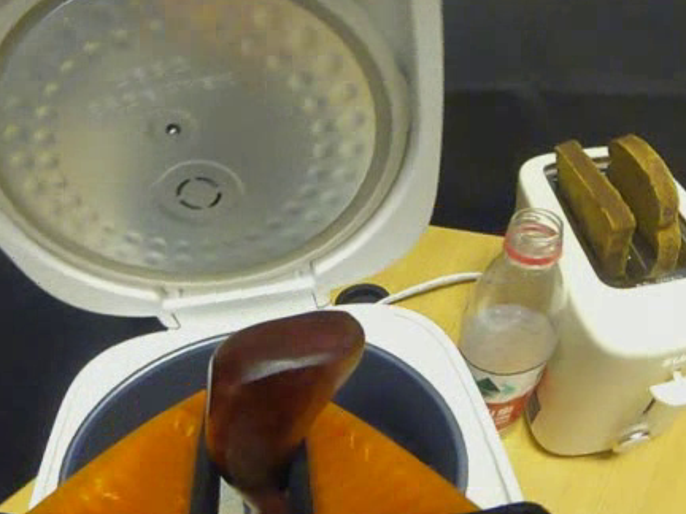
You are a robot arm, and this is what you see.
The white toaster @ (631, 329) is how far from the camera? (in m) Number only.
0.25

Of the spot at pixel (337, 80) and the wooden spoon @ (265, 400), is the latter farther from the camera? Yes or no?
no

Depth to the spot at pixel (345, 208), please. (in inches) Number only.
10

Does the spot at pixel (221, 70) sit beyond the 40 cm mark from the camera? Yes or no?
no

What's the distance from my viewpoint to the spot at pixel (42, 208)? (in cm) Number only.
22

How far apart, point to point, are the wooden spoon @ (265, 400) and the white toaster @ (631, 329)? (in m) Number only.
0.23

